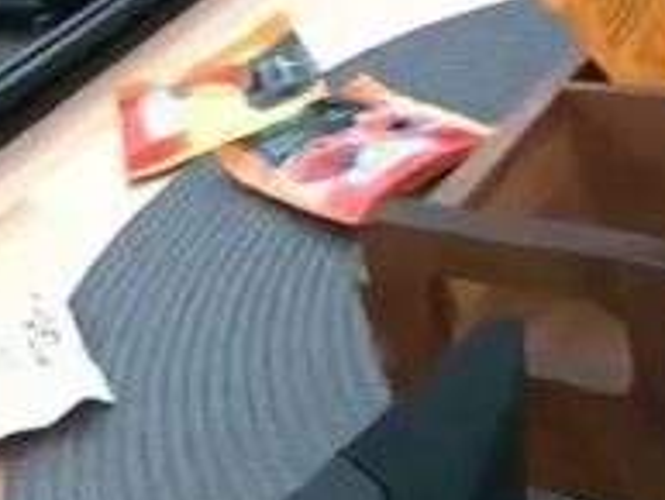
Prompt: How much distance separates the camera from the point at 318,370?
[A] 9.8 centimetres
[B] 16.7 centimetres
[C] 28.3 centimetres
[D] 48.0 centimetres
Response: C

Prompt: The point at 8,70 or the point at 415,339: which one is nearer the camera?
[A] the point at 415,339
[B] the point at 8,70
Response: A

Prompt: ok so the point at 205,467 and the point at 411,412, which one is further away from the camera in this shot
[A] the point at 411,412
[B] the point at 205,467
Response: B

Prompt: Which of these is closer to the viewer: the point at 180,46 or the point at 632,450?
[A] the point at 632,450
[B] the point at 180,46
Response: A

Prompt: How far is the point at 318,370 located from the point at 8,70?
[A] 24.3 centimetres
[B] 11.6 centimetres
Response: A

